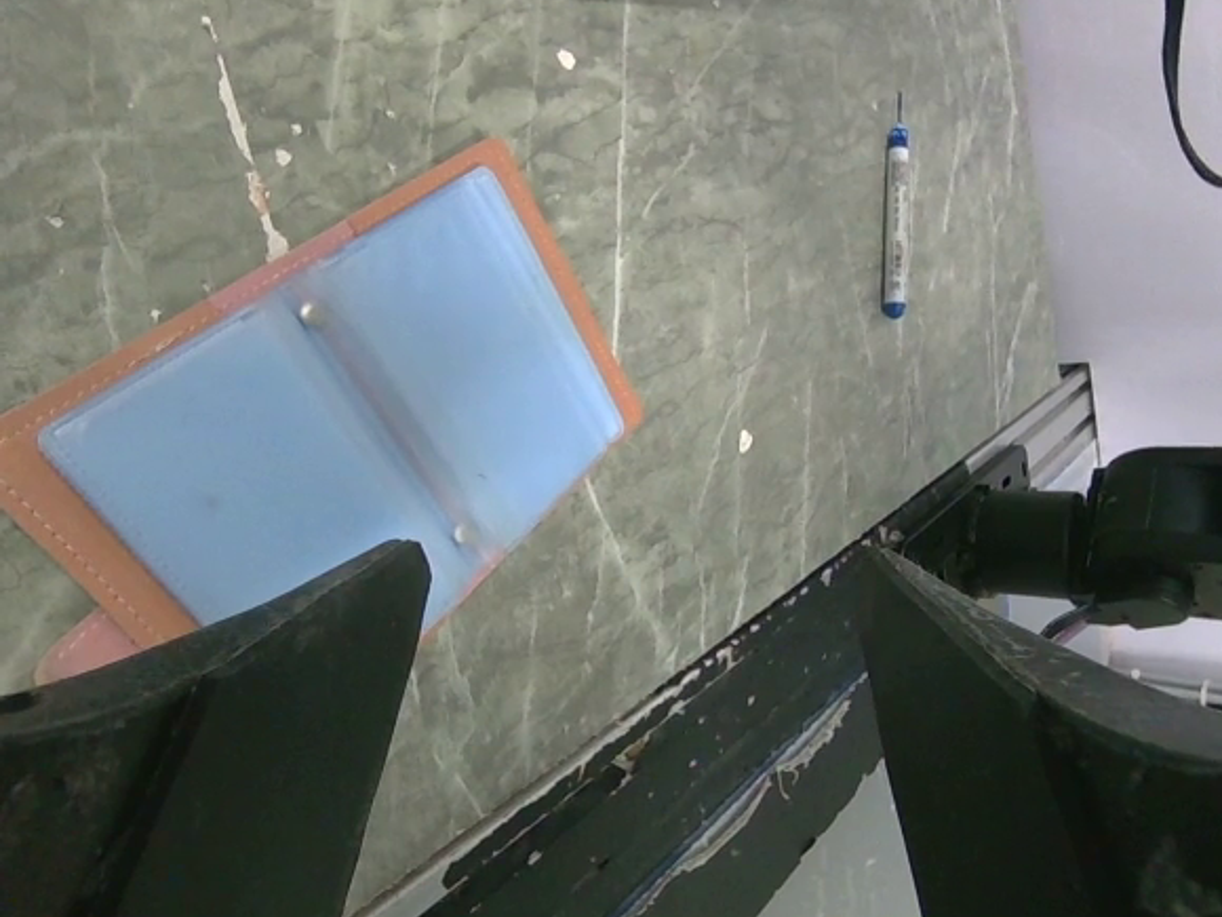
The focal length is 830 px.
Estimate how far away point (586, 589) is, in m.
0.28
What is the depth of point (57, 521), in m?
0.17
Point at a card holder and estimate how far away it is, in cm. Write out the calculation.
Position in the image: (414, 391)
Endpoints: (154, 577), (576, 314)
Size in pixels = sqrt((576 - 154)^2 + (577 - 314)^2) = 497 px
Physical size ≈ 13.7 cm
Distance from the camera = focal length * physical size / size in pixels = 830 * 13.7 / 497 = 22.9 cm
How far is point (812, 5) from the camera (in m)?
0.39
